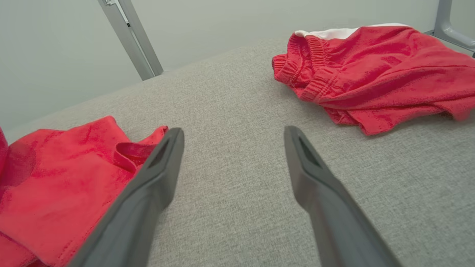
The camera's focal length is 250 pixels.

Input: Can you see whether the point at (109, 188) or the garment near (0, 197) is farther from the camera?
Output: the garment near (0, 197)
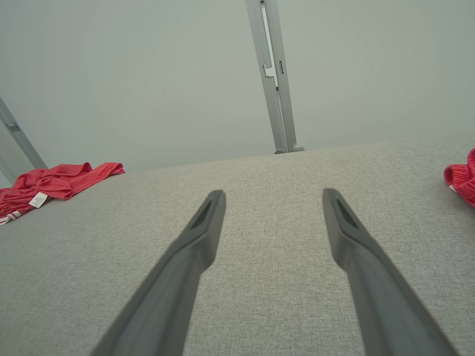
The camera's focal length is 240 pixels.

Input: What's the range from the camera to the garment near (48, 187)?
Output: 548 mm
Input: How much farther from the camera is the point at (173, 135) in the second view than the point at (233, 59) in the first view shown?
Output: 472 mm
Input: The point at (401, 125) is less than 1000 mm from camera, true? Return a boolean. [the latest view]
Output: true
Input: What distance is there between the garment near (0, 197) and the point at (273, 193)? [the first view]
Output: 270 mm
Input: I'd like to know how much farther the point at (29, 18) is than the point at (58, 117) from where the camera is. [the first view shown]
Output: 186 mm
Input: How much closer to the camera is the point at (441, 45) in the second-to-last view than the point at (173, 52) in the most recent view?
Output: 483 mm
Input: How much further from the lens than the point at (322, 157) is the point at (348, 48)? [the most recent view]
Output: 196 mm
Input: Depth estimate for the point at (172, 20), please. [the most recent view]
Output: 681 mm
